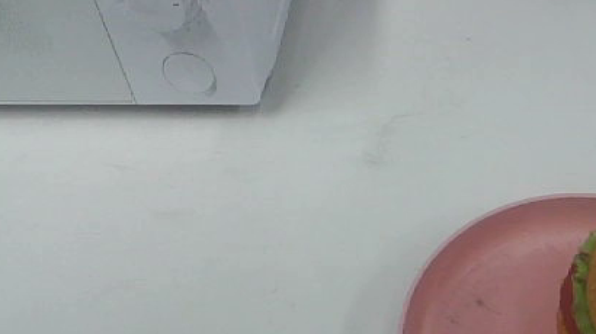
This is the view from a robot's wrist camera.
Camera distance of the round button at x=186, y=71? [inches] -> Close to 20.0 in.
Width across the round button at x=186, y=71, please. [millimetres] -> My estimate is 36 mm.
